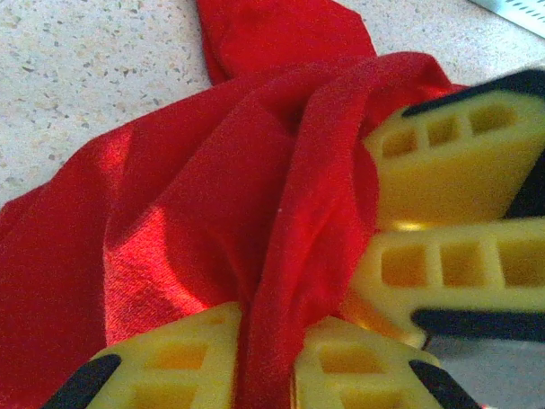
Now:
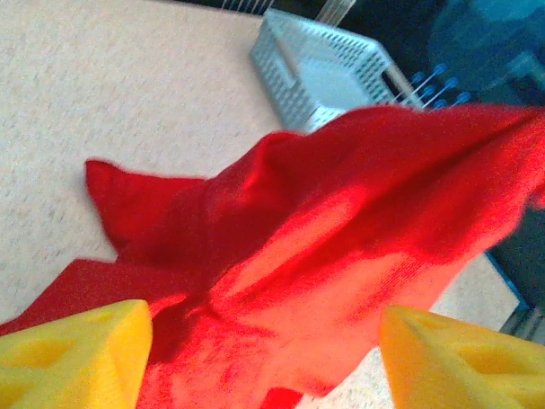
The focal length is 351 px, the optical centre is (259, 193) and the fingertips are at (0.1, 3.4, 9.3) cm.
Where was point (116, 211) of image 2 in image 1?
[233, 25]
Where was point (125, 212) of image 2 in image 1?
[246, 29]
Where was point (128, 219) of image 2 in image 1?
[250, 42]
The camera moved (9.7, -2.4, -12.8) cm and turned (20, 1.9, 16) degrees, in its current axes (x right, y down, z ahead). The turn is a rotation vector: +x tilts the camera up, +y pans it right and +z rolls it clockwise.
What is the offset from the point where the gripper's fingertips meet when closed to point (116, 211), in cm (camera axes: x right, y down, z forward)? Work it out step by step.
Same point in image 1: (233, 25)
Lens distortion: small
Corrected for the turn = (233, 25) rotated by (-20, -1.9, -16) degrees = (199, 171)
Parallax in x = 199 - 116 = 83 px
Pixels from centre = 199 - 259 = -60 px
Depth = (focal length * move right - pixels from centre * move ahead) / parallax = (351 * 9.7 - (-60) * (-12.8)) / 83 = (3404.7 - 768) / 83 = 2636.7 / 83 = 31.8 cm
Right of the camera = (x - centre x) * depth / focal length = (116 - 259) * 31.8 / 351 = -13.0 cm
Down from the camera = (y - centre y) * depth / focal length = (211 - 193) * 31.8 / 351 = 1.6 cm
From the fingertips = (right, down, depth) - fingertips = (-13.0, 1.6, 31.8) - (0.1, 3.4, 9.3) = (-13.1, -1.8, 22.5) cm
Between the fingers? no
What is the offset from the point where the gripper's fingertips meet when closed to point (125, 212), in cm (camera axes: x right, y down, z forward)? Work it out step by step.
Same point in image 1: (246, 29)
Lens distortion: small
Corrected for the turn = (246, 29) rotated by (-20, -1.9, -16) degrees = (211, 171)
Parallax in x = 211 - 125 = 86 px
Pixels from centre = 211 - 259 = -48 px
Depth = (focal length * move right - pixels from centre * move ahead) / parallax = (351 * 9.7 - (-48) * (-12.8)) / 86 = (3404.7 - 614.4) / 86 = 2790.3 / 86 = 32.4 cm
Right of the camera = (x - centre x) * depth / focal length = (125 - 259) * 32.4 / 351 = -12.4 cm
Down from the camera = (y - centre y) * depth / focal length = (212 - 193) * 32.4 / 351 = 1.8 cm
From the fingertips = (right, down, depth) - fingertips = (-12.4, 1.8, 32.4) - (0.1, 3.4, 9.3) = (-12.5, -1.6, 23.1) cm
Between the fingers? no
